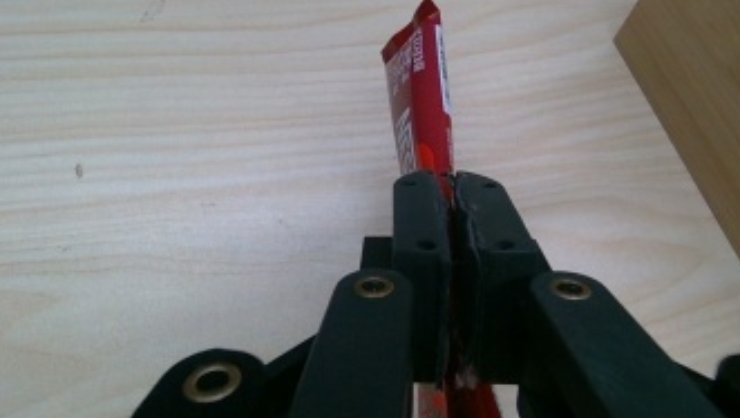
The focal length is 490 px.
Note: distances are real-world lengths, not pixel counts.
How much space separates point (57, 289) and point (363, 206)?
9.5 cm

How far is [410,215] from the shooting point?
0.295ft

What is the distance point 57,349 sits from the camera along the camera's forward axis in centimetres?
14.1

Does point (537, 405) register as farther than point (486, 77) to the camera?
No

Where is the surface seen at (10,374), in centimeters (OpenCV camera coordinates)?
(-9.6, 4.4, 13.8)

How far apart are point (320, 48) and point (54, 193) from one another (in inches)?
4.31

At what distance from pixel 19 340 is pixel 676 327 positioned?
197 mm

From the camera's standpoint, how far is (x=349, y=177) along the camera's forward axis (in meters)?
0.173

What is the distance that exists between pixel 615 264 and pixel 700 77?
0.080 m

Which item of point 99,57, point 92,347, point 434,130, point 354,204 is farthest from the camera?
point 99,57

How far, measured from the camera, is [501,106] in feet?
0.634

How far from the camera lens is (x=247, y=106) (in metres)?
0.186

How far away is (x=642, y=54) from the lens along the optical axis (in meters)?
0.199

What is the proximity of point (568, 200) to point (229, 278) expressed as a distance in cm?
12.0

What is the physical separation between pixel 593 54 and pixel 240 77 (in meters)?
0.155

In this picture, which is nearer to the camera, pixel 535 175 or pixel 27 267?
pixel 27 267

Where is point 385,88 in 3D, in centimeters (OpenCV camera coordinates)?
(0.7, -4.9, 19.4)

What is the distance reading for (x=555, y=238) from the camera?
16.6 cm

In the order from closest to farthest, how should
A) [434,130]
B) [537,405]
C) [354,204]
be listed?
1. [537,405]
2. [434,130]
3. [354,204]

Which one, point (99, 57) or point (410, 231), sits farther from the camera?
point (99, 57)

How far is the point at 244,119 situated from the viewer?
0.599 ft

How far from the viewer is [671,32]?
0.595 ft

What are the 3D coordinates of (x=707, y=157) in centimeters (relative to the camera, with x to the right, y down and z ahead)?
(12.7, -1.9, 17.3)
